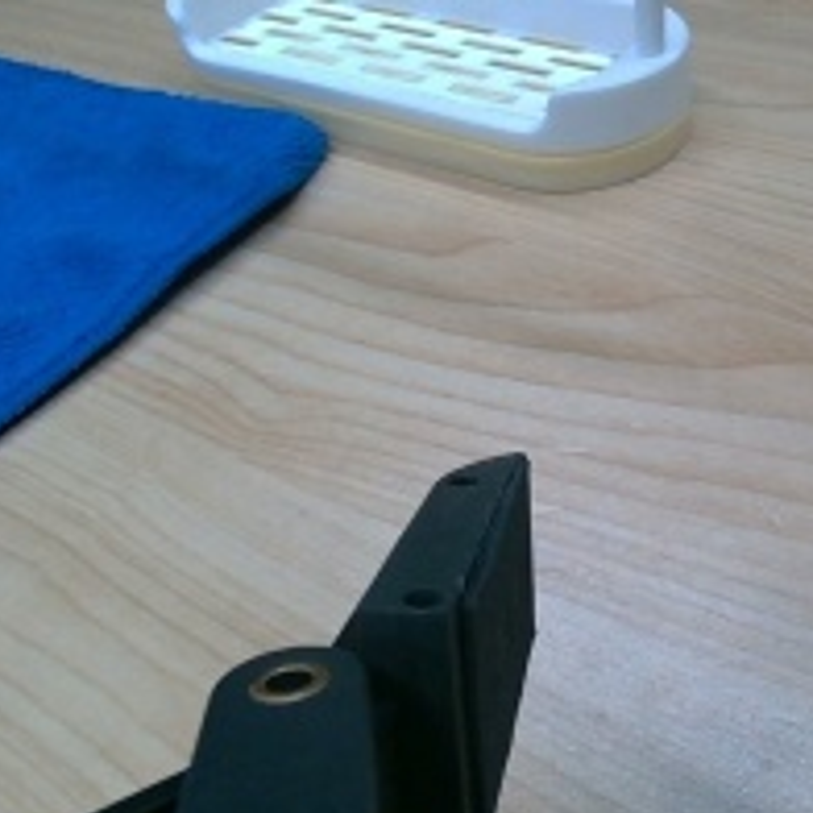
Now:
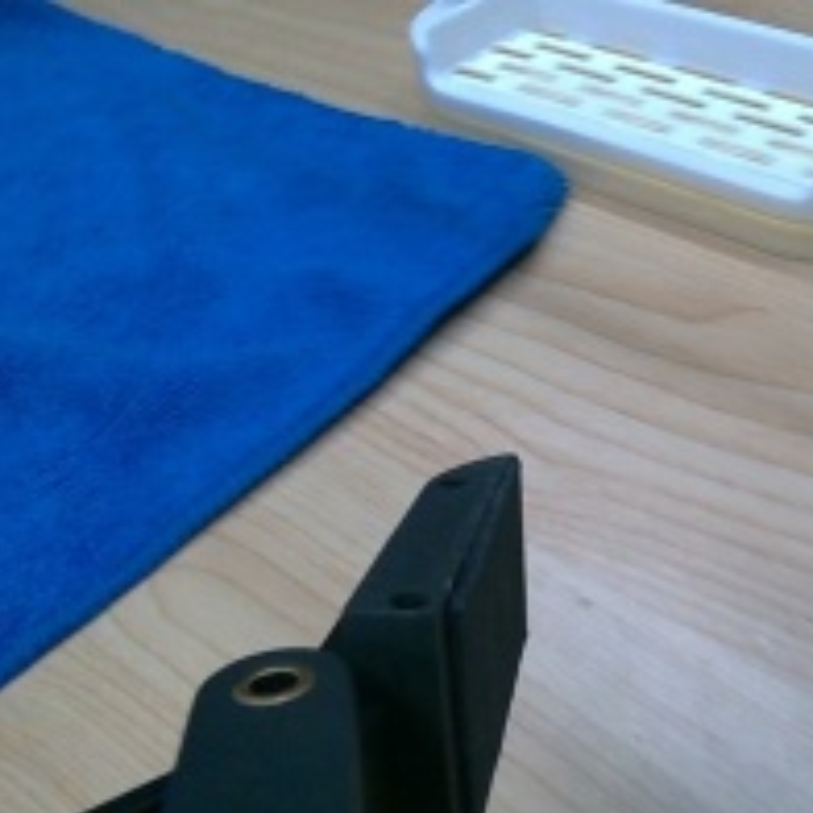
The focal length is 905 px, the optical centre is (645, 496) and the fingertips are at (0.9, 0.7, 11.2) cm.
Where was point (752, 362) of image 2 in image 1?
[488, 288]
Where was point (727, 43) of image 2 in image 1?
out of view
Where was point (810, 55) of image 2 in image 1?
[560, 3]
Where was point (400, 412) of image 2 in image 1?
[144, 361]
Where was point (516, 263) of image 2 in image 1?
[270, 215]
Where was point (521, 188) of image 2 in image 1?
[273, 144]
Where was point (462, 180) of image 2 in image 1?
[218, 141]
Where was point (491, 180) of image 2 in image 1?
[247, 139]
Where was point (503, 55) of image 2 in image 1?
[271, 22]
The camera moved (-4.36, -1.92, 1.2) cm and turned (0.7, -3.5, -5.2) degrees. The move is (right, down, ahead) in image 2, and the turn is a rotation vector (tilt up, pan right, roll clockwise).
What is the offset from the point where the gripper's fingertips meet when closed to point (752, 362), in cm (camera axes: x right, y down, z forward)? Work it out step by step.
Match in image 1: (488, 288)
Lens distortion: small
Without the rotation = (488, 288) rotated by (-0.7, 3.5, 5.2) degrees = (563, 290)
Parallax in x = 563 − 752 = -189 px
Pixels from centre = 563 − 645 = -82 px
Depth = (focal length × move right − pixels from centre × move ahead) / parallax = (905 × (-4.36) − (-82) × 1.2) / (-189) = (-3945.8 − (-98.4)) / (-189) = -3847.4 / (-189) = 20.4 cm
Right of the camera = (x − centre x) × depth / focal length = (752 − 645) × 20.4 / 905 = 2.4 cm
Down from the camera = (y − centre y) × depth / focal length = (362 − 496) × 20.4 / 905 = -3.0 cm
Offset = (right, down, depth) − fingertips = (2.4, -3.0, 20.4) − (0.9, 0.7, 11.2) = (1.5, -3.7, 9.2) cm
Would the fingertips close on that exact spot? no
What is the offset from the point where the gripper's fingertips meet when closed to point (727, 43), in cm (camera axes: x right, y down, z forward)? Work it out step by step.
Match in image 1: out of view, so can't triangulate
Depth ≈ 26.3 cm
Right of the camera = (x − centre x) × depth / focal length = (727 − 645) × 26.3 / 905 = 2.4 cm
Down from the camera = (y − centre y) × depth / focal length = (43 − 496) × 26.3 / 905 = -13.2 cm
Offset = (right, down, depth) − fingertips = (2.4, -13.2, 26.3) − (0.9, 0.7, 11.2) = (1.5, -13.9, 15.1) cm
Would the fingertips close on that exact spot? no
